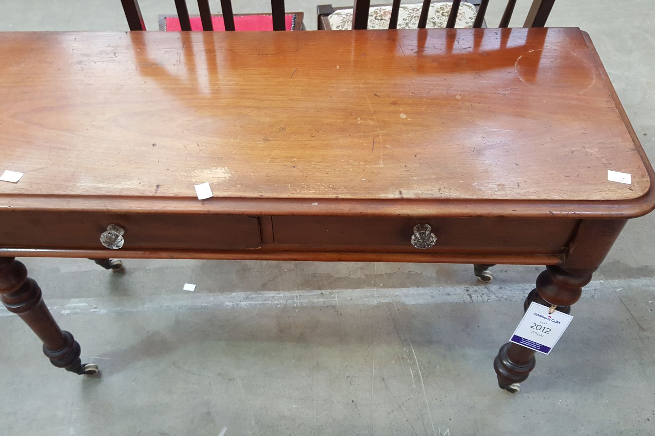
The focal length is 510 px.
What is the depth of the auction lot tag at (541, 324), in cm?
103.4
